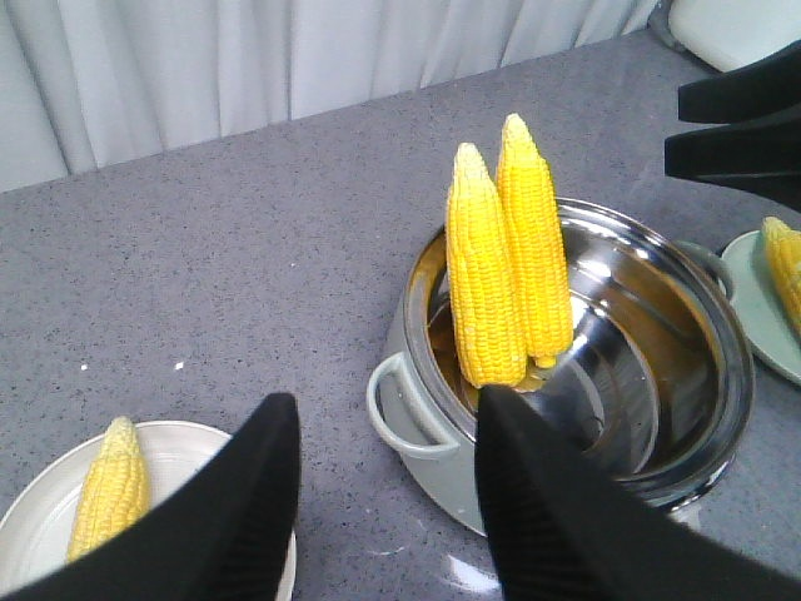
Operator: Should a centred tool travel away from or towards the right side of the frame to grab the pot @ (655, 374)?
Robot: towards
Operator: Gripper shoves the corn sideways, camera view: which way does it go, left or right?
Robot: left
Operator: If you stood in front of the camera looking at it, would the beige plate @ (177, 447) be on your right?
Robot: yes
